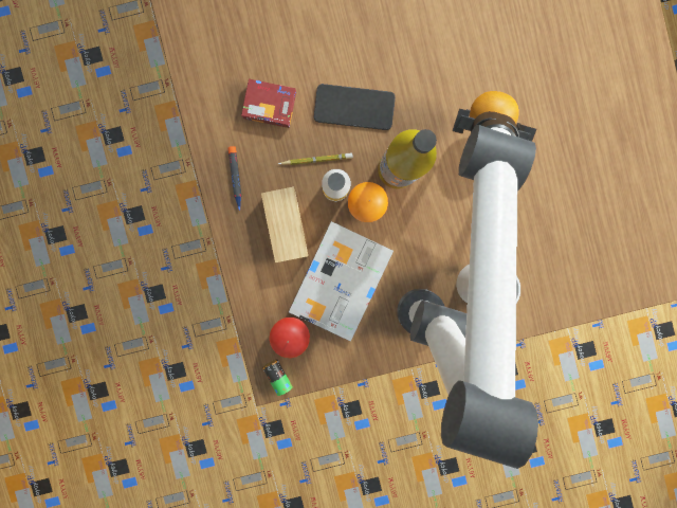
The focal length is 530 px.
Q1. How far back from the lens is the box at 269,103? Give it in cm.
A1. 99.0

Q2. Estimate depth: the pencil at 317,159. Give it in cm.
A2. 101.3

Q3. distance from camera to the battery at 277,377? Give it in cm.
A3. 100.2

